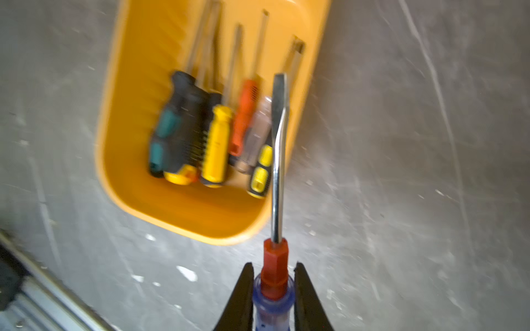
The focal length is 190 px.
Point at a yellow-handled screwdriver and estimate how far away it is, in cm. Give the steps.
Position in the image: (216, 155)
Opposite edges: (211, 187), (238, 24)
Size in the image = √((238 - 211)² + (187 - 24)²) = 165 px
Actual size ≈ 16.8 cm
Distance = focal length × actual size / size in the image = 190 × 16.8 / 165 = 19.3 cm
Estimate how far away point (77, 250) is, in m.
0.250
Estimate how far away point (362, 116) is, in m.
0.193
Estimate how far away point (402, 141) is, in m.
0.189
